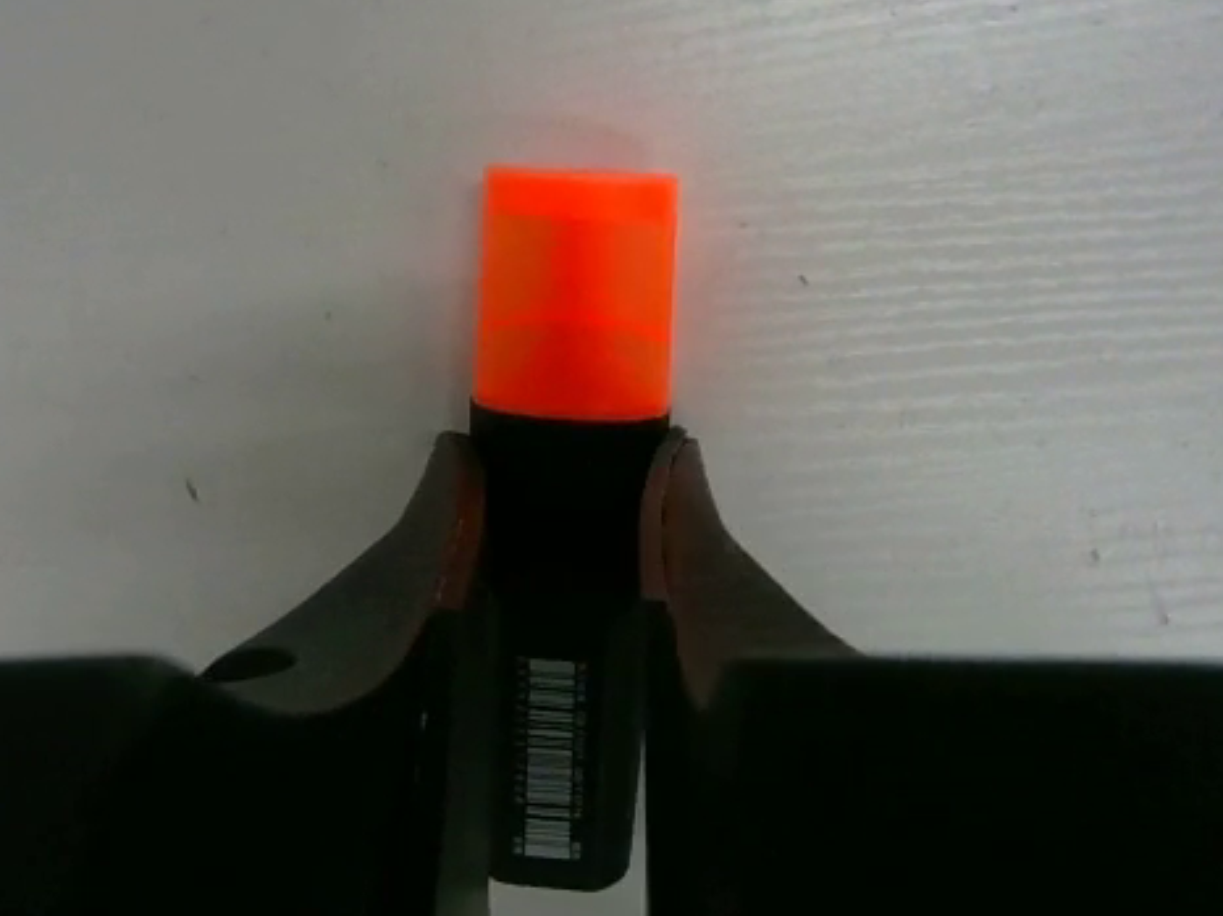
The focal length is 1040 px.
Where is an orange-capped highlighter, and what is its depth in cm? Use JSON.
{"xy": [576, 261], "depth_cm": 13.2}
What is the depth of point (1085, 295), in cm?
14.5
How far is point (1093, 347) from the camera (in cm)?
14.6
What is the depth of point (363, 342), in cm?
15.0
